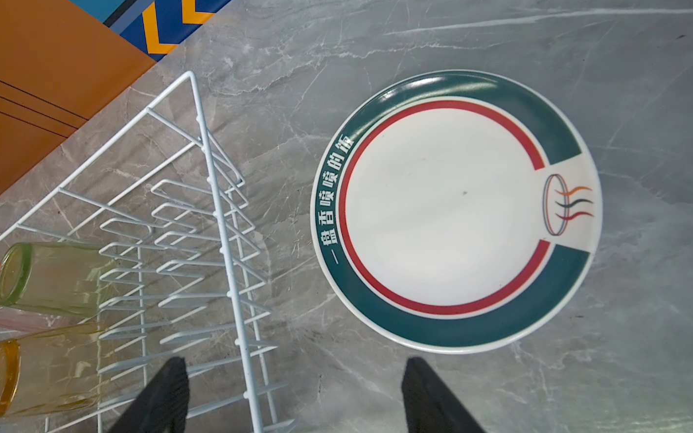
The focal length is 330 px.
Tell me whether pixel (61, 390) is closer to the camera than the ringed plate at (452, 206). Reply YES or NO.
NO.
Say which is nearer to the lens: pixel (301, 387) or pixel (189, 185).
pixel (301, 387)
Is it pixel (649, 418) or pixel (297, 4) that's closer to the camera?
pixel (649, 418)
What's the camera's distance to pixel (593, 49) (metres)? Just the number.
0.248
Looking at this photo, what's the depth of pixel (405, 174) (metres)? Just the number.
0.261
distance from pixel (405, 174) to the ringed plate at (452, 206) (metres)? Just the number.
0.041
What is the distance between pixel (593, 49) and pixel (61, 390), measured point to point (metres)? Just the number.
0.533
